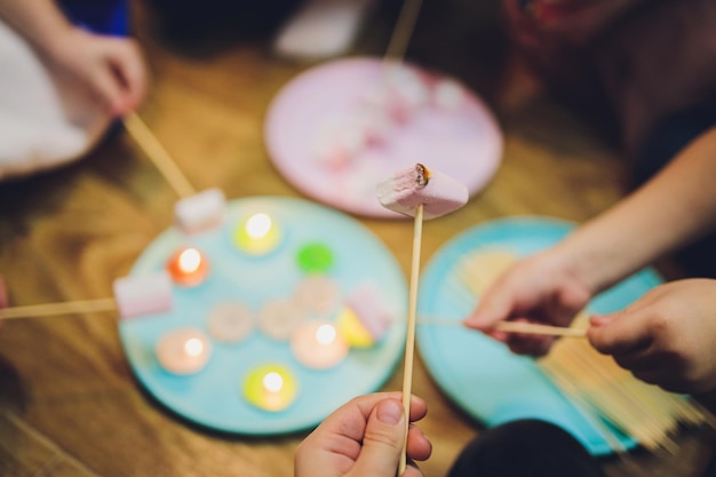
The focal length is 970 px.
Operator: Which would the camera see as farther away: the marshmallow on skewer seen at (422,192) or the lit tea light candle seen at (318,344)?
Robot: lit tea light candle
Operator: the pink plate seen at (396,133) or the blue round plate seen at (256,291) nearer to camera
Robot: blue round plate
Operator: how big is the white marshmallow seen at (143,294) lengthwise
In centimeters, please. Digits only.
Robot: 3.7
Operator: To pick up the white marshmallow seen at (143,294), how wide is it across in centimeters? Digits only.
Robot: 2.5
